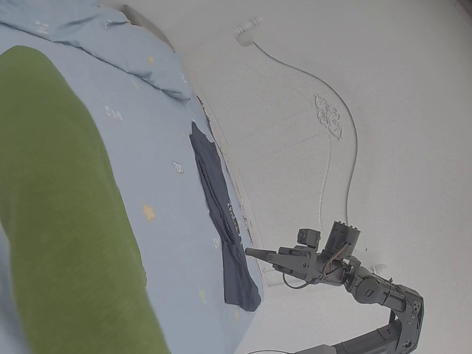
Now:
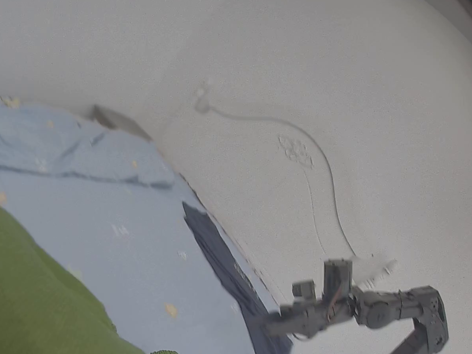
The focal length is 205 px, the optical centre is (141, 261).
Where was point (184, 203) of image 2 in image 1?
[194, 124]
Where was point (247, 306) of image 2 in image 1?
[229, 247]
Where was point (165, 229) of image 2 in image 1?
[165, 136]
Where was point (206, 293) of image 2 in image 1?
[191, 215]
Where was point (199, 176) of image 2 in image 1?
[218, 106]
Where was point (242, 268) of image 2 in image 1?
[234, 211]
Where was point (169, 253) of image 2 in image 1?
[163, 159]
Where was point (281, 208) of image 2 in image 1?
[293, 166]
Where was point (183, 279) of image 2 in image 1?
[171, 190]
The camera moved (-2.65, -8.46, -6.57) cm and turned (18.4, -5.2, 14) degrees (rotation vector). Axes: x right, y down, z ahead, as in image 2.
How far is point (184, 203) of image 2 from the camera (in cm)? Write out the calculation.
Same point in image 1: (194, 124)
Lens distortion: too large to triangulate
Depth: about 95.8 cm
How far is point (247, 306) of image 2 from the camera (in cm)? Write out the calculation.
Same point in image 1: (229, 247)
Lens distortion: too large to triangulate
Depth: about 68.4 cm
